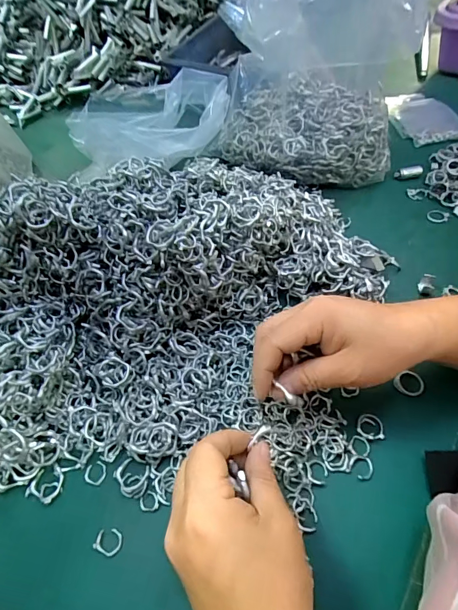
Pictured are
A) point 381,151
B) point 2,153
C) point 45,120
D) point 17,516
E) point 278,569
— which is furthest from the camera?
point 45,120

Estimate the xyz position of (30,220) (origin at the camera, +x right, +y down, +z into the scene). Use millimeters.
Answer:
(-153, -65, 296)

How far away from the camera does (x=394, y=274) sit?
0.401 meters

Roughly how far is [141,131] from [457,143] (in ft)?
1.367

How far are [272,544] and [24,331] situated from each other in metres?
0.238

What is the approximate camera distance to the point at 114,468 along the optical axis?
0.972ft

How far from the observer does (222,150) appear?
0.538m

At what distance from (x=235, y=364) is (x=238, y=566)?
0.181m

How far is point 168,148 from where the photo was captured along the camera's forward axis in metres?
0.399

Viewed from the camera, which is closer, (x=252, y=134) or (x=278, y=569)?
(x=278, y=569)

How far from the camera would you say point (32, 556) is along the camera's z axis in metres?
0.265

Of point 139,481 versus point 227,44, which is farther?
point 227,44

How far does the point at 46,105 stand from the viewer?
65.2 cm

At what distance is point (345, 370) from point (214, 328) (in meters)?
0.147

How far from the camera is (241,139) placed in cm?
49.6

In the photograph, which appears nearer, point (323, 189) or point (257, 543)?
point (257, 543)

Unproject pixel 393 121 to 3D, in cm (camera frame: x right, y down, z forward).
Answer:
(23.2, -26.0, 54.3)

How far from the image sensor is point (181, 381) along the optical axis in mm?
323

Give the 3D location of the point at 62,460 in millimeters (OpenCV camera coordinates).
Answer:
(-131, 123, 302)

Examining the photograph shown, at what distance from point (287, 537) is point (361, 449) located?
0.128 metres

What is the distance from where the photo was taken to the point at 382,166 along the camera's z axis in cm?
47.1

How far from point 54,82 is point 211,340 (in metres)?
0.562

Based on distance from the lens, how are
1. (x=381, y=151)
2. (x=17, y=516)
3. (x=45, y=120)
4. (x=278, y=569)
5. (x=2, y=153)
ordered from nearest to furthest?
(x=278, y=569) < (x=17, y=516) < (x=381, y=151) < (x=2, y=153) < (x=45, y=120)
